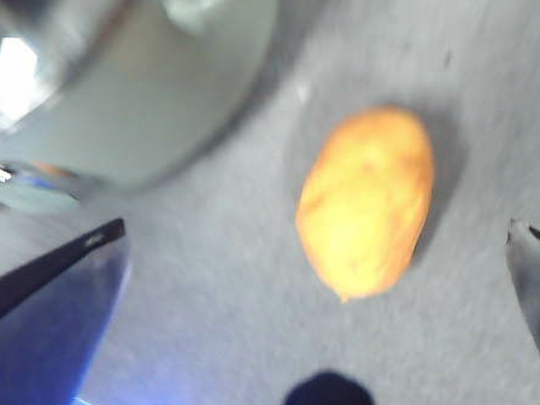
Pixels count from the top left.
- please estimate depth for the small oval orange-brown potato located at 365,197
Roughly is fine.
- Approx. 10 in
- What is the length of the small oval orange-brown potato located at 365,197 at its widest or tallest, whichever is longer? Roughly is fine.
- Approx. 4 in
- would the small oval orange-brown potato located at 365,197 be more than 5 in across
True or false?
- False
